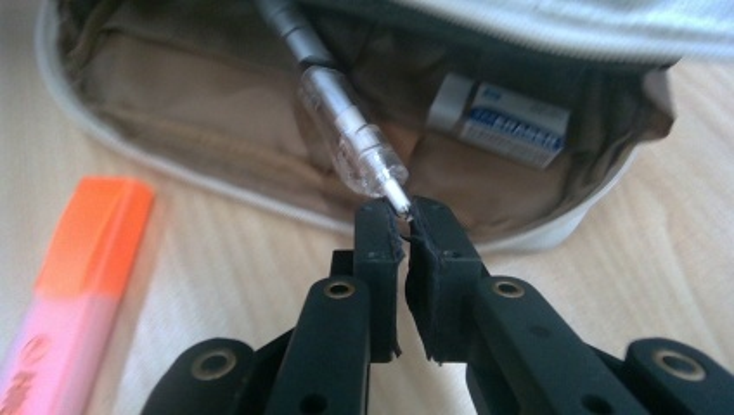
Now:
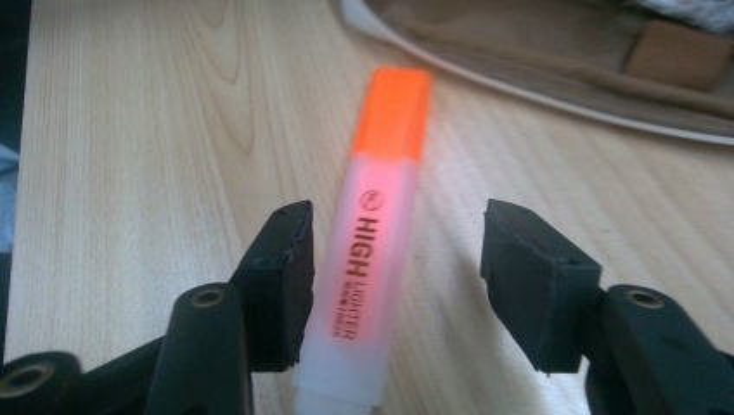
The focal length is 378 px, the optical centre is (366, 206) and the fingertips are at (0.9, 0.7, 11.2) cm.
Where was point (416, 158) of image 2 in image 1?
[102, 287]
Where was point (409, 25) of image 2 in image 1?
[123, 118]
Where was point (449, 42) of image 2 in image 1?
[165, 135]
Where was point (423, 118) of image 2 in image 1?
[140, 227]
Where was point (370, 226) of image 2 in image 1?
[26, 382]
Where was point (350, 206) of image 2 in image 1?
[11, 361]
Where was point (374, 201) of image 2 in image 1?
[38, 350]
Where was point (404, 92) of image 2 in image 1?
[106, 208]
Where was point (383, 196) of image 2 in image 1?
[50, 342]
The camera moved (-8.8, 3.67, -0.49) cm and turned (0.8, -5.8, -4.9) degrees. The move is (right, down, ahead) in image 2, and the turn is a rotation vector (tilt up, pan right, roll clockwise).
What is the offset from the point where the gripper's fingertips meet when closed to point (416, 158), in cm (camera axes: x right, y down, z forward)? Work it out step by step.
Same point in image 1: (102, 287)
Lens distortion: small
Without the rotation = (102, 287) rotated by (-0.8, 5.8, 4.9) degrees = (149, 267)
Shift in x = 149 − 416 = -267 px
Pixels from centre = 149 − 366 = -217 px
Depth = (focal length × move right − pixels from centre × move ahead) ÷ shift = (378 × (-8.8) − (-217) × (-0.49)) ÷ (-267) = (-3326.4 − 106.33) ÷ (-267) = -3432.73 ÷ (-267) = 12.9 cm
Right of the camera = (x − centre x) × depth ÷ focal length = (416 − 366) × 12.9 ÷ 378 = 1.7 cm
Down from the camera = (y − centre y) × depth ÷ focal length = (158 − 206) × 12.9 ÷ 378 = -1.6 cm
From the fingertips = (right, down, depth) − fingertips = (1.7, -1.6, 12.9) − (0.9, 0.7, 11.2) = (0.8, -2.3, 1.7) cm
Is that point where the fingertips would close? no
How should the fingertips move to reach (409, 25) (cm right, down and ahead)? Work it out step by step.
Same point in image 1: (123, 118)
Lens distortion: small
Without the rotation = (123, 118) rotated by (-0.8, 5.8, 4.9) degrees = (182, 111)
Shift in x = 182 − 409 = -227 px
Pixels from centre = 182 − 366 = -184 px
Depth = (focal length × move right − pixels from centre × move ahead) ÷ shift = (378 × (-8.8) − (-184) × (-0.49)) ÷ (-227) = (-3326.4 − 90.16) ÷ (-227) = -3416.56 ÷ (-227) = 15.1 cm
Right of the camera = (x − centre x) × depth ÷ focal length = (409 − 366) × 15.1 ÷ 378 = 1.7 cm
Down from the camera = (y − centre y) × depth ÷ focal length = (25 − 206) × 15.1 ÷ 378 = -7.2 cm
From the fingertips = (right, down, depth) − fingertips = (1.7, -7.2, 15.1) − (0.9, 0.7, 11.2) = (0.8, -7.9, 3.9) cm
Is that point where the fingertips would close? no
